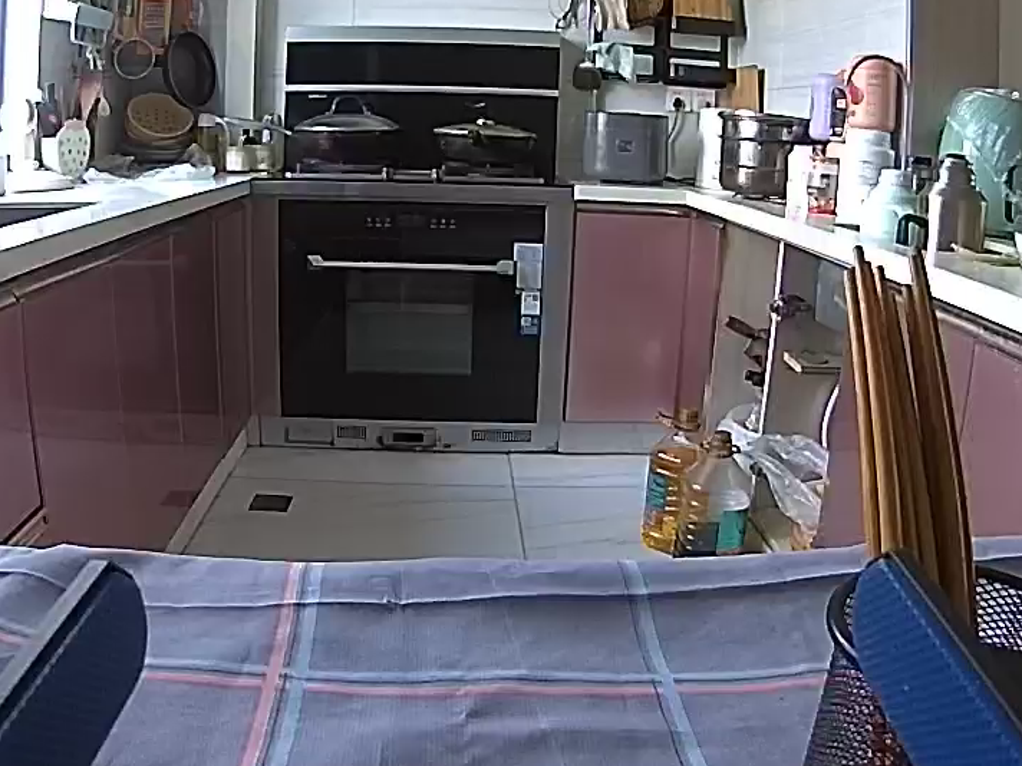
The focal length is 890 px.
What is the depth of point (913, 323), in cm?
30.5
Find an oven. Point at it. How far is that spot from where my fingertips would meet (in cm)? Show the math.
Where the fingertips would meet: pixel (496, 544), depth ≈ 13.1 cm
Oven: pixel (422, 301), depth ≈ 250.6 cm
Forward = object depth − fingertip depth = 250.6 − 13.1 = 237.5 cm
Right of the fingertips ≈ -21.2 cm
Down from the fingertips ≈ -7.0 cm
Total distance = √(forward² + right² + down²) = √(237.5² + (-21.2)² + (-7.0)²) = 238.5 cm
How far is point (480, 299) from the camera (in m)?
2.510
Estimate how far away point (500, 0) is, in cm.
287.4
